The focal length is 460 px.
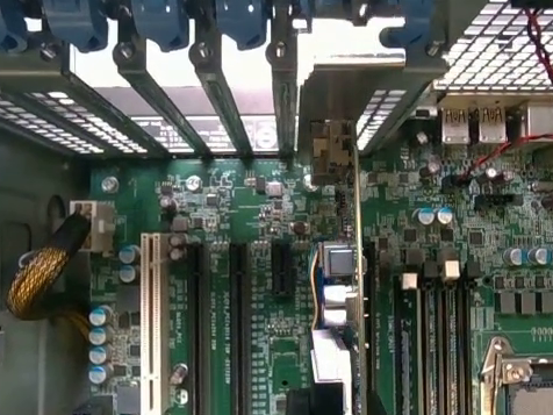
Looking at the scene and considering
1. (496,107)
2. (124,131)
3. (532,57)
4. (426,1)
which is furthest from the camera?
(496,107)

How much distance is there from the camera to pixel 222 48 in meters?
0.124

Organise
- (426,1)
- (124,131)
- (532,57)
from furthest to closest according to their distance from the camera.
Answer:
1. (124,131)
2. (532,57)
3. (426,1)

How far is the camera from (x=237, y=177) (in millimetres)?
233

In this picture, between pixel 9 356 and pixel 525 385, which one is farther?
pixel 525 385

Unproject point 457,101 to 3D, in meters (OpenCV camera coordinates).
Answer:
(0.082, -0.048, 0.206)

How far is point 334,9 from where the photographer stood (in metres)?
0.120

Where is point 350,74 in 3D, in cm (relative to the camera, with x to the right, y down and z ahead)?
(2.0, -3.6, 12.6)

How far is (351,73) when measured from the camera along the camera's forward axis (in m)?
0.125

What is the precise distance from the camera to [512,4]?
0.347ft

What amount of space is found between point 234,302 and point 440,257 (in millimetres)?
105

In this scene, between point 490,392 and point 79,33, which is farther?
point 490,392

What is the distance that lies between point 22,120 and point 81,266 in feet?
0.279

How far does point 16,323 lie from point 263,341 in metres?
0.107

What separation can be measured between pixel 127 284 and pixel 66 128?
3.30 inches

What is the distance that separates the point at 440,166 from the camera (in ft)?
0.750

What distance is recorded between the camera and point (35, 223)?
0.652ft

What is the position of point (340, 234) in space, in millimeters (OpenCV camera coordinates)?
(32, 13, 226)

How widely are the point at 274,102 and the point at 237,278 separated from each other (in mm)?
100

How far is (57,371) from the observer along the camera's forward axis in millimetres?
208

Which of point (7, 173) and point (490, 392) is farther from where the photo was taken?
point (490, 392)

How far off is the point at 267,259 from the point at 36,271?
0.104 meters

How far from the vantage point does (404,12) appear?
110 millimetres
